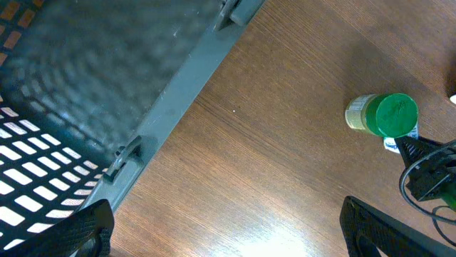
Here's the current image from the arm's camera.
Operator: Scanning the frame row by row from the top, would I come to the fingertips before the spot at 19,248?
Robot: yes
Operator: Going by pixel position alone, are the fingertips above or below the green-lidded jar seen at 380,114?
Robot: below
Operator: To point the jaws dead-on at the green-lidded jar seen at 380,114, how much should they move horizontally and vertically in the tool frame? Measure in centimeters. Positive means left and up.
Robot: [-22.4, -5.7]
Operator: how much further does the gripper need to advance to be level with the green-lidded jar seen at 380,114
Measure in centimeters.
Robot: 24.2
